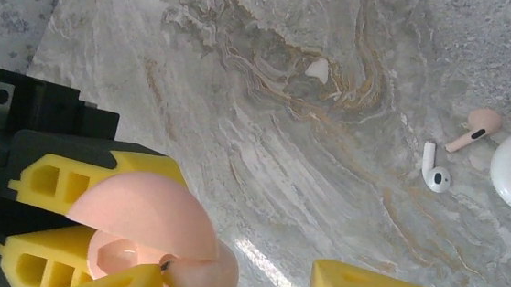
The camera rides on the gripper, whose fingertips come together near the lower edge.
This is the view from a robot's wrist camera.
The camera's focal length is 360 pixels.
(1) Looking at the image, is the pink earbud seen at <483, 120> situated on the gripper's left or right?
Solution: Looks like right.
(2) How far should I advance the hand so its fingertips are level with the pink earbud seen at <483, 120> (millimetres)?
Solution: 119 millimetres ahead.
